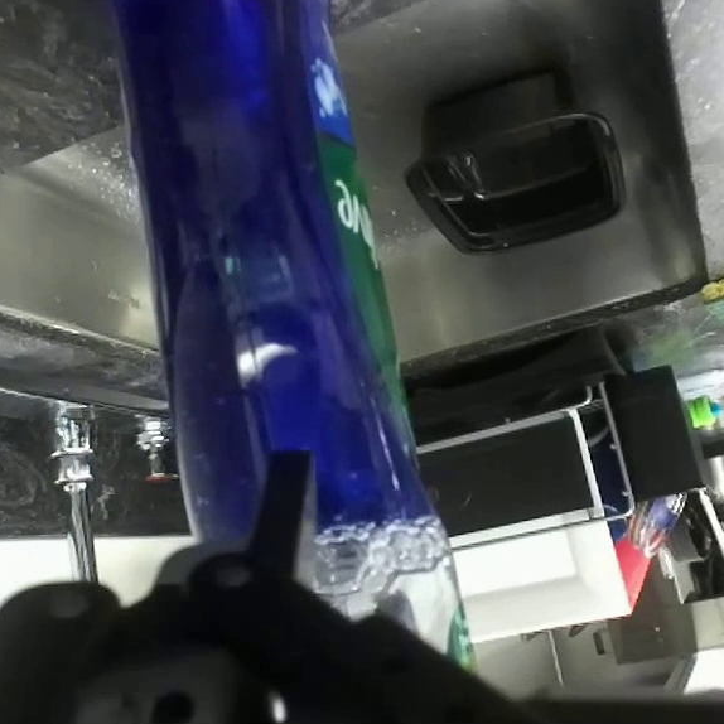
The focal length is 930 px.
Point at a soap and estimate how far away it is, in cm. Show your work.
Pixel: (262, 293)
Endpoints: (157, 306), (376, 261)
Span in the image = √((376 - 157)² + (306 - 261)²) = 224 px
Actual span ≈ 4.9 cm
Depth = focal length × actual span / span in the image = 930 × 4.9 / 224 = 20.3 cm
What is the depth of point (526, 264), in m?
0.848
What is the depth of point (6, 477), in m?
0.675
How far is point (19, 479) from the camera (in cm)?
68.5
